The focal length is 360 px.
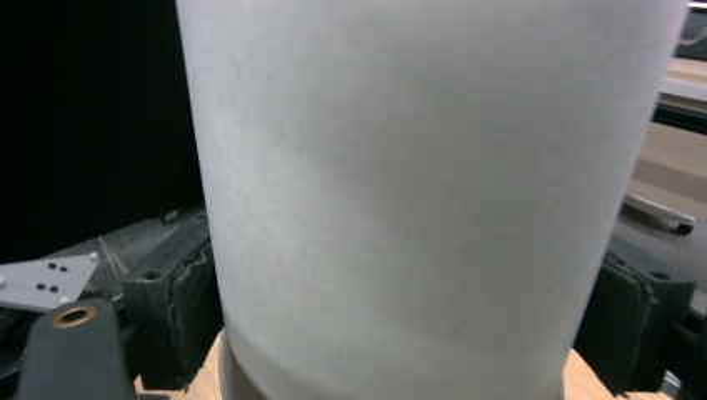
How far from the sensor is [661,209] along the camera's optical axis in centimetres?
161.2

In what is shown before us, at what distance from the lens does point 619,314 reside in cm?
6.8

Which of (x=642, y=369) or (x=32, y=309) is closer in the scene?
(x=642, y=369)

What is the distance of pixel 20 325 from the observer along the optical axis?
0.778ft

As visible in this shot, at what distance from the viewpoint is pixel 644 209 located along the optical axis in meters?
1.669

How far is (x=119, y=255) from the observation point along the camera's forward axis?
1.385 meters

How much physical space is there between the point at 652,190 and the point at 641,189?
0.032 metres

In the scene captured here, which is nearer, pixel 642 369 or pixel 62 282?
pixel 642 369

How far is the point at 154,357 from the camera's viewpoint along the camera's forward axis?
0.068m

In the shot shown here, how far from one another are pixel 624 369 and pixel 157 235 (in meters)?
1.640

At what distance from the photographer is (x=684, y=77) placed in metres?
1.054

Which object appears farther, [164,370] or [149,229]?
[149,229]

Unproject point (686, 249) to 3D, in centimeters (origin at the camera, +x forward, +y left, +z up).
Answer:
(152.0, -140.7, -20.9)

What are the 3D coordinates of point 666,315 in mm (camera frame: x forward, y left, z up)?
(63, -55, -20)

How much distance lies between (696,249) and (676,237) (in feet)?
0.259

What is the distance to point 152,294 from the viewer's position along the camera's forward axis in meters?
0.063
